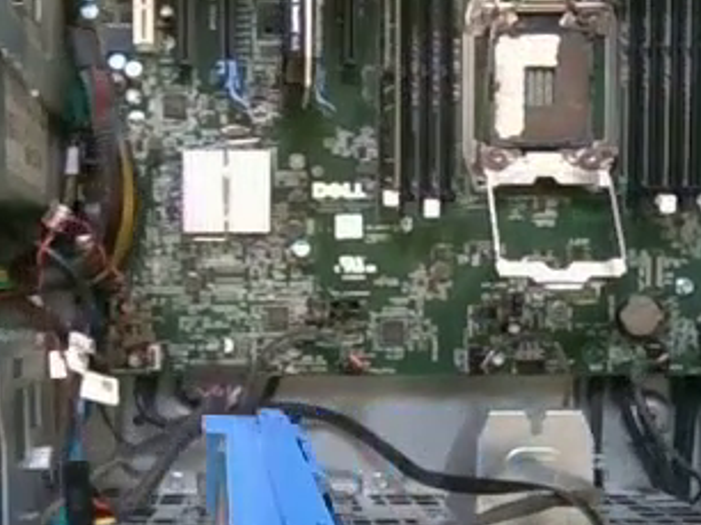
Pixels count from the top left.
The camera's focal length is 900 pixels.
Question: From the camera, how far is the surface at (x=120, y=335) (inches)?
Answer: Estimated at 17.4 in.

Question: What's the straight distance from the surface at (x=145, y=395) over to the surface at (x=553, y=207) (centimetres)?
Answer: My estimate is 23.0 cm.

